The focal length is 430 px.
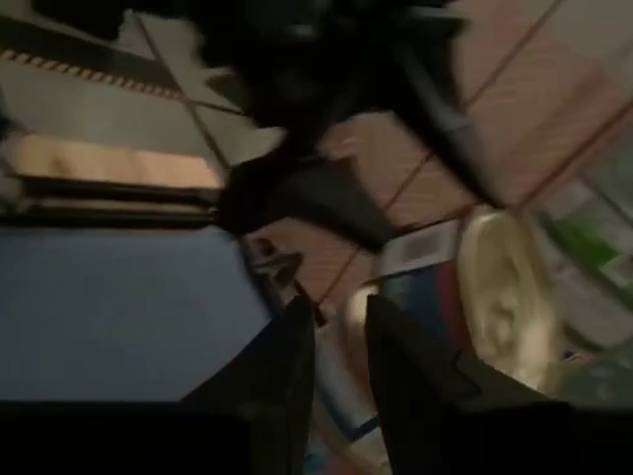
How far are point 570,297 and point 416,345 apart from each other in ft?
0.62

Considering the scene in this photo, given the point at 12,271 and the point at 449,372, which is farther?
the point at 12,271

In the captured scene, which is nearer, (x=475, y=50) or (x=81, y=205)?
(x=81, y=205)

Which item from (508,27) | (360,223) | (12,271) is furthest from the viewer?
(508,27)

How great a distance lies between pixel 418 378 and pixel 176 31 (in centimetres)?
417.4

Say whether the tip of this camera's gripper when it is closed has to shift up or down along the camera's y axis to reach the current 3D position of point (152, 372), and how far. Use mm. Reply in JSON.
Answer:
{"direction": "down", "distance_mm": 123}

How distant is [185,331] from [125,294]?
0.08 metres

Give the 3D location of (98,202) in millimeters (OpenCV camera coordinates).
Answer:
(-291, -46, 558)

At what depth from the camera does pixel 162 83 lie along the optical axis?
9.385 feet

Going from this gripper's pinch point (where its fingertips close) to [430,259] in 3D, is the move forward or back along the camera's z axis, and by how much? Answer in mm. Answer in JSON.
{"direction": "forward", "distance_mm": 55}

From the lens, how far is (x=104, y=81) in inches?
98.76

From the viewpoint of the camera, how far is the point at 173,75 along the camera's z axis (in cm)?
303.4

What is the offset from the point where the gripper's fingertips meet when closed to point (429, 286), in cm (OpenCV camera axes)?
(3.6, -0.1, 5.1)

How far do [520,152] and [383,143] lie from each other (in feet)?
1.54

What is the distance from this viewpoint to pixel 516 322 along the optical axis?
176mm

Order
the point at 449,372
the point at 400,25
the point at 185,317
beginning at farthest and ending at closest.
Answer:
the point at 185,317
the point at 400,25
the point at 449,372

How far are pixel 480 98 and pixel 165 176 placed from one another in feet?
3.90

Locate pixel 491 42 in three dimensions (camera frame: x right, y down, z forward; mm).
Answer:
(562, -627, 1409)

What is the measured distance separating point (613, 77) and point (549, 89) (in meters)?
0.17

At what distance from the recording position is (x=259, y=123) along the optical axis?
192 mm

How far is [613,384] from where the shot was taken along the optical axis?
1.45 meters

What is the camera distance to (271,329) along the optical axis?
0.273 feet

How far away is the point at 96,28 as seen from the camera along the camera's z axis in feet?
9.07

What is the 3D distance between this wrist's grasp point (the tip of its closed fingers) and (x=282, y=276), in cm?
55.3

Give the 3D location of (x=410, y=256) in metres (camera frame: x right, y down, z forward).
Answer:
(0.037, 0.008, 0.173)

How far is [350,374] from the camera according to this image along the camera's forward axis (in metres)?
0.19

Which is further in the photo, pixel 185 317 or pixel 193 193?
pixel 193 193
